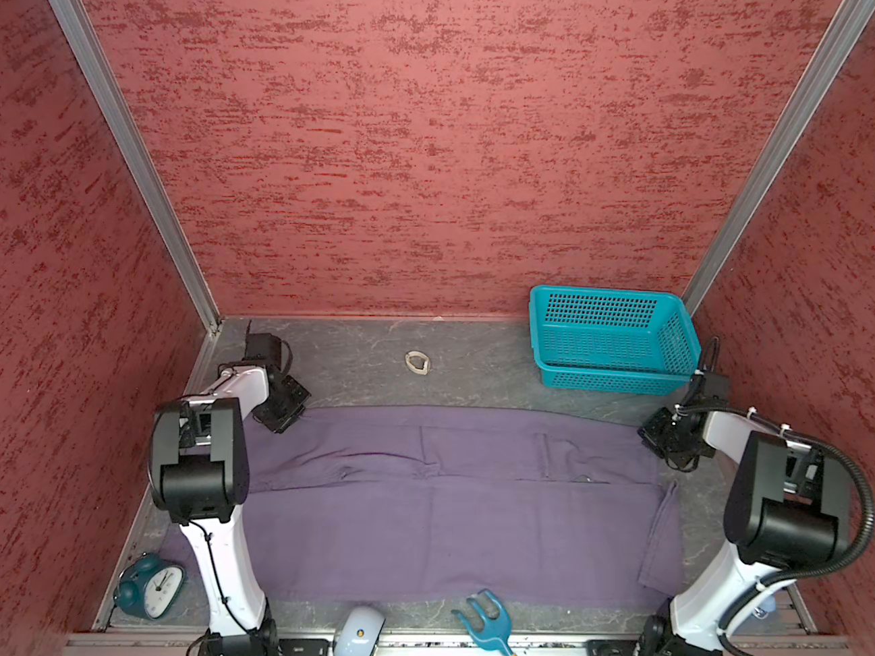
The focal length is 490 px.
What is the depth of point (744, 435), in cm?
61.2
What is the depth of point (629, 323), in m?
1.207
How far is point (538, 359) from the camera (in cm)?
102.8
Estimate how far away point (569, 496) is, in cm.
94.0
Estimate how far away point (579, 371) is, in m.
1.041
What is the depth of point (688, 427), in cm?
76.9
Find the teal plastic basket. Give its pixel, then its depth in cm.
(585, 338), 120.5 cm
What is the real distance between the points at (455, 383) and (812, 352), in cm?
66.7
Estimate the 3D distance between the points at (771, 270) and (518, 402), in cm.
55.7
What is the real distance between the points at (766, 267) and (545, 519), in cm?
66.6
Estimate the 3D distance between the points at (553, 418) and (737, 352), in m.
0.422
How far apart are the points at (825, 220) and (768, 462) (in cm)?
55.6
